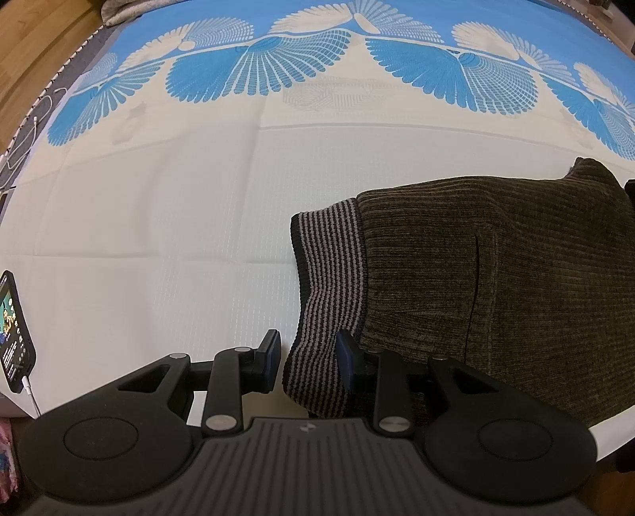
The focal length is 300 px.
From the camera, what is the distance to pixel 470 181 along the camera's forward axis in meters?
0.189

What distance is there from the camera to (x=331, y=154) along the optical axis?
0.256 metres

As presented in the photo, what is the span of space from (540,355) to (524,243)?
0.274ft

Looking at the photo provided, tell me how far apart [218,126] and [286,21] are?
273mm

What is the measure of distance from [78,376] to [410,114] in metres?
0.428

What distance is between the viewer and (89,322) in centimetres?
22.2

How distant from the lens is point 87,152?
0.993ft

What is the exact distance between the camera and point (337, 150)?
25.8 cm

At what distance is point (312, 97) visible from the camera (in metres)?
0.286

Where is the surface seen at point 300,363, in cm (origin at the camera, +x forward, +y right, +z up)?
(15.5, -0.5, -5.3)

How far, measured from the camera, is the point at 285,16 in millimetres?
371

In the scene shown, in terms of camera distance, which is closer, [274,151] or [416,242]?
[416,242]

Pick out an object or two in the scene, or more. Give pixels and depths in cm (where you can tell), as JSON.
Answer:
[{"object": "bed cover", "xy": [158, 237], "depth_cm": 24.4}, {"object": "lit phone", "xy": [14, 329]}, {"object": "grey-and-black striped waistband", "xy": [329, 278], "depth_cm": 17.5}]

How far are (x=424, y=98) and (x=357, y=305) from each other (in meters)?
0.259

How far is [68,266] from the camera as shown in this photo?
0.801 feet

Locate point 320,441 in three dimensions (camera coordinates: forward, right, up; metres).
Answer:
(0.055, 0.002, -0.038)

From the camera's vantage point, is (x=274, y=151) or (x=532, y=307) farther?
(x=274, y=151)

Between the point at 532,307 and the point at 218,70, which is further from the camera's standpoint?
the point at 218,70
